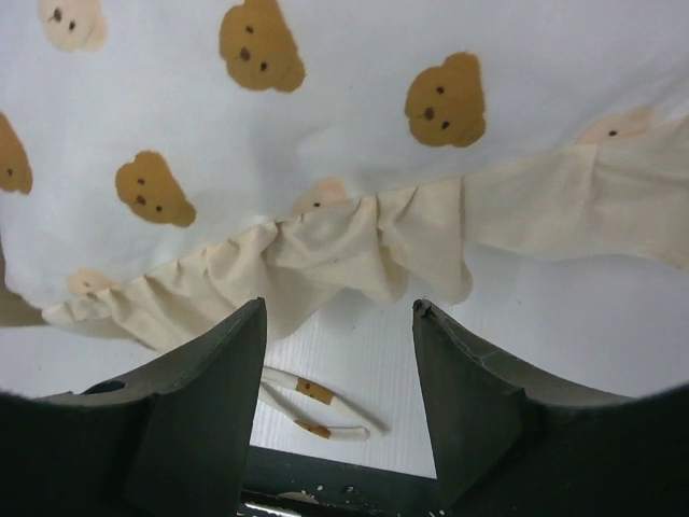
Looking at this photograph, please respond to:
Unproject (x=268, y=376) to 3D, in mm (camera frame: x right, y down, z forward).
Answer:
(-63, 97, 348)

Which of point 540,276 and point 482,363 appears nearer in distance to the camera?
point 482,363

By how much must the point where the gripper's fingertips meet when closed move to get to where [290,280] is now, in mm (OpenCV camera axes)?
(-33, -3, 124)

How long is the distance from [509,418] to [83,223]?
0.247 metres

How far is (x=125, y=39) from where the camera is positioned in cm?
17.2

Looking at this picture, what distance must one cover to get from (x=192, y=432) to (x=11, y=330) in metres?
0.439

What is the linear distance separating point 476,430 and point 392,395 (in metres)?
0.258

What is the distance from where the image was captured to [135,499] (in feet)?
0.205

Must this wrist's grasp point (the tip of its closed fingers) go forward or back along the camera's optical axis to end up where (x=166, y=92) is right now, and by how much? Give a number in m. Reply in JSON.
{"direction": "forward", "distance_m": 0.036}

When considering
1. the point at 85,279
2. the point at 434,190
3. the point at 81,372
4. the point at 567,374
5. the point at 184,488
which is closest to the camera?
the point at 184,488

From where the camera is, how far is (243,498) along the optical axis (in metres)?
0.346

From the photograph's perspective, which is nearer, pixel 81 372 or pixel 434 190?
pixel 434 190

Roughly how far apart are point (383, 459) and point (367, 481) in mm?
24

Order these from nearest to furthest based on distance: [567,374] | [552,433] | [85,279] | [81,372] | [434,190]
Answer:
[552,433]
[434,190]
[85,279]
[567,374]
[81,372]

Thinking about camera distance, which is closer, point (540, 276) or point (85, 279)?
point (85, 279)

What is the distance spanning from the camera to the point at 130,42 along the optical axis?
0.172m

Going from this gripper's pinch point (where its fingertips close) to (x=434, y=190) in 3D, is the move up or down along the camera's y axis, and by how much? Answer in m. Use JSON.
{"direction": "up", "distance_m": 0.054}

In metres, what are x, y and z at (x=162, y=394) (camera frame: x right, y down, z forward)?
(-0.030, 0.022, 0.068)

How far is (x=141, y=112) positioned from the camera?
191 millimetres

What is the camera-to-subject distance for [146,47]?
0.173m

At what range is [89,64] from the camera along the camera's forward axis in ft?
0.587

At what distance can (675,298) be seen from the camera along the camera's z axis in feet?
0.974

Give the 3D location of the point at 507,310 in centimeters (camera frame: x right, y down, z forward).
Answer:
(12.4, 3.9, 31.8)

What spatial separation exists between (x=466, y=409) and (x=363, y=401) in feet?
0.847

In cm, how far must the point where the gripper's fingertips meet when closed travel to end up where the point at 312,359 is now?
20.6

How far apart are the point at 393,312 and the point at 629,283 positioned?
0.173 m

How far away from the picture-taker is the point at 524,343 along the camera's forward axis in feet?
1.027
